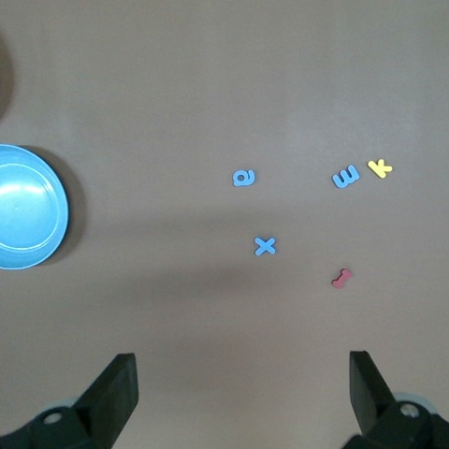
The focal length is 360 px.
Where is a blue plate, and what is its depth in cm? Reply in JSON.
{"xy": [17, 205], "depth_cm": 58.7}
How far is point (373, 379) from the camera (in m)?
0.123
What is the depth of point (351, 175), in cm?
56.2
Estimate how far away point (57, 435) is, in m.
0.096
